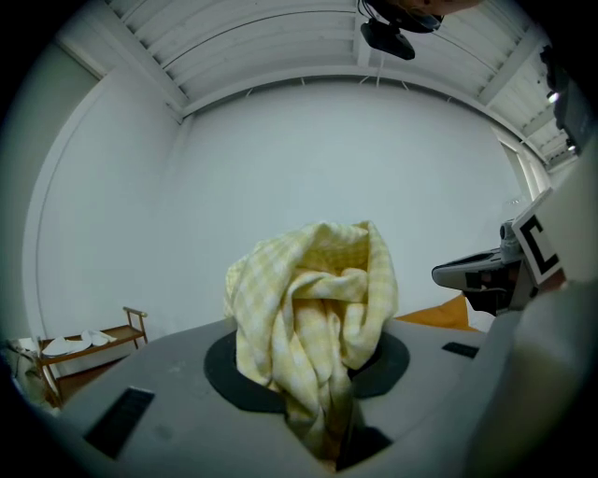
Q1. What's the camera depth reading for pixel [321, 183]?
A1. 0.776 m

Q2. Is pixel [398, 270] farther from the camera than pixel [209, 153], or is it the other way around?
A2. pixel [209, 153]

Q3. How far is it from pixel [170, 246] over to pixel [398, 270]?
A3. 1.479 m

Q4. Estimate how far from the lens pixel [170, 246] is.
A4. 0.799 m

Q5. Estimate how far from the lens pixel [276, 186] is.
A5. 0.795 m

